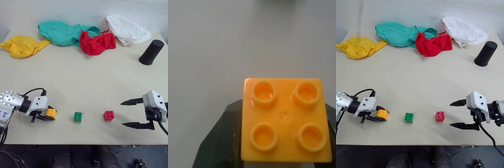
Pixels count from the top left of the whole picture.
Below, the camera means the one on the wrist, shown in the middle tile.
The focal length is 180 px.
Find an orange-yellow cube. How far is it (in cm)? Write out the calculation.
Pixel: (284, 118)
Edges: (242, 119), (327, 120)
Size in pixels = √((327 - 242)² + (120 - 119)²) = 85 px
Real size ≈ 3.4 cm
Distance from the camera = focal length × real size / size in pixels = 180 × 3.4 / 85 = 7.2 cm
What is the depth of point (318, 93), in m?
0.072
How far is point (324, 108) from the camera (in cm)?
7.3
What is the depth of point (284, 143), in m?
0.067
